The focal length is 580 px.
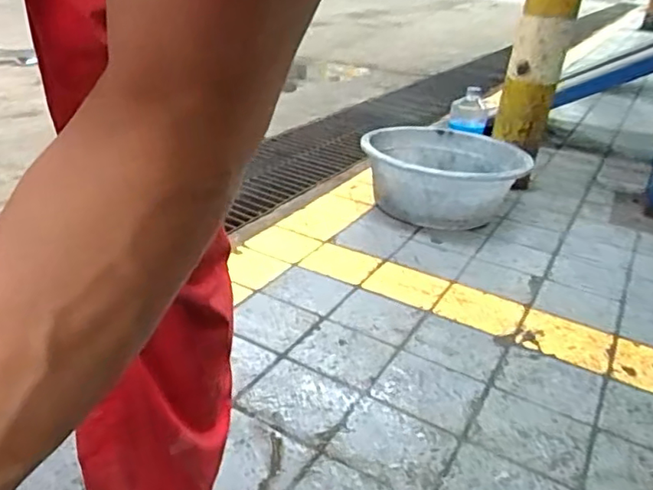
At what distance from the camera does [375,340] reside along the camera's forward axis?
3.643 feet

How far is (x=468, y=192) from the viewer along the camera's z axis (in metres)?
1.562

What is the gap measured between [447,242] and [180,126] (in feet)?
4.467

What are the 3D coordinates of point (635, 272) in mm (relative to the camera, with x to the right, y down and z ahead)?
(689, 64, 1504)

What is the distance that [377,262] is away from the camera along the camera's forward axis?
1.404m

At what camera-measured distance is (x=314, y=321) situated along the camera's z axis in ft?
3.751

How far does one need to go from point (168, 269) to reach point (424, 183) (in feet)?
4.441

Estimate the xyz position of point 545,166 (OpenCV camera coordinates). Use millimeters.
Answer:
(779, -290, 2340)

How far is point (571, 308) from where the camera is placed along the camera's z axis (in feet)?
4.550

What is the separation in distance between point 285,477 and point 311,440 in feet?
0.262

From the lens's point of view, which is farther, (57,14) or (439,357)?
(439,357)

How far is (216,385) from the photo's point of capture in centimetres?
49.9

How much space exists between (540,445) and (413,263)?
0.575 m

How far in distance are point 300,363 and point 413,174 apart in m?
0.685

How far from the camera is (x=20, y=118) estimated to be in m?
1.887

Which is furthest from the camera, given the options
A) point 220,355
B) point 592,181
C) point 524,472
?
point 592,181

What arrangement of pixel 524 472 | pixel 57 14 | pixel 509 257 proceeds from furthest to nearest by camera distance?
pixel 509 257
pixel 524 472
pixel 57 14

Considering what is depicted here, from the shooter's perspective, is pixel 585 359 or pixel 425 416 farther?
pixel 585 359

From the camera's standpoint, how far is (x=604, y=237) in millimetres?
1719

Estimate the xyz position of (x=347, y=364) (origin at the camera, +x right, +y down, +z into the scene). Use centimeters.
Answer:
(2.8, 20.8, 103.9)

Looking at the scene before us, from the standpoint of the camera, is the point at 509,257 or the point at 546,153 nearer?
the point at 509,257

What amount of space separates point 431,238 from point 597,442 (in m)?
0.672

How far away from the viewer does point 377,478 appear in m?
0.815
